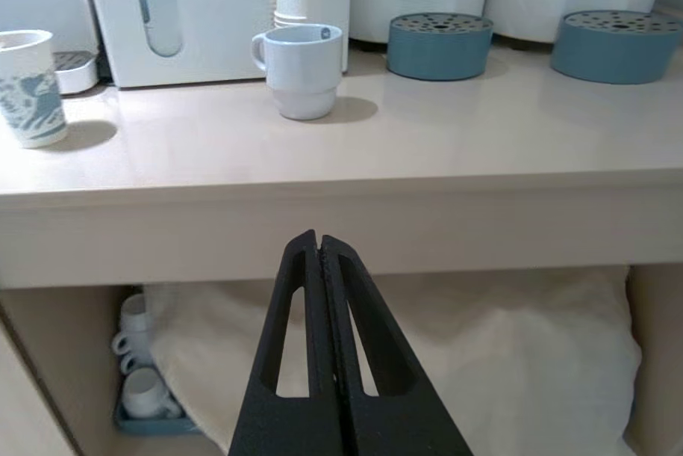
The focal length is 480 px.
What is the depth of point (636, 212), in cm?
41.0
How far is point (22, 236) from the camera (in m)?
0.421
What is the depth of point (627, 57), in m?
0.516
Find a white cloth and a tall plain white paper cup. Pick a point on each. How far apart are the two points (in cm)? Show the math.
White cloth: at (523, 344), depth ~ 65.9 cm
Tall plain white paper cup: at (9, 56), depth ~ 40.3 cm
Offset across the image ~ 63.2 cm
Depth offset = 65.9 - 40.3 = 25.6 cm
Straight-line distance = sqrt(offset across the image**2 + depth offset**2) = sqrt(63.2**2 + 25.6**2) = 68.2 cm
